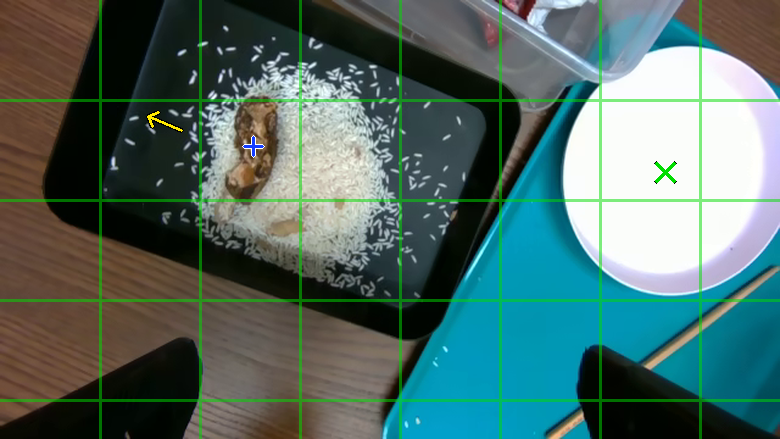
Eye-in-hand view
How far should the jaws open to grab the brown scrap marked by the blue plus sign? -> Probably around 2.9 cm.
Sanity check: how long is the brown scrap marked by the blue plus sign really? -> About 7.2 cm.
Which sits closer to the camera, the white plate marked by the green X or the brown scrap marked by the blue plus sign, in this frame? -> Going with the brown scrap.
